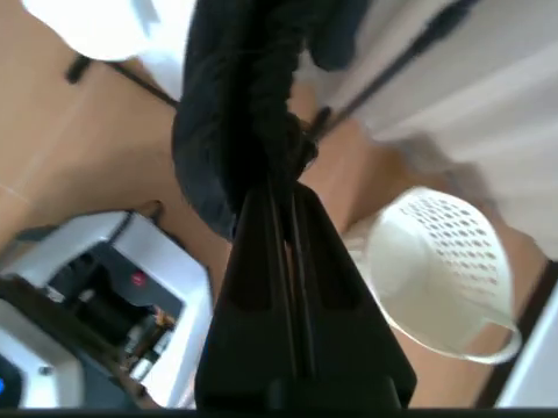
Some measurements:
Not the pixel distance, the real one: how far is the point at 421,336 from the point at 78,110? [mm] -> 1251
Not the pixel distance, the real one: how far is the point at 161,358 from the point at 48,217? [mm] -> 584
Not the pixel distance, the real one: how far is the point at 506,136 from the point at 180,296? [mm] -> 876
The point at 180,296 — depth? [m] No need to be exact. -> 0.93
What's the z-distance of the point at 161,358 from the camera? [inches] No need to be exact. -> 36
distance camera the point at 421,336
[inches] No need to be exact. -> 43
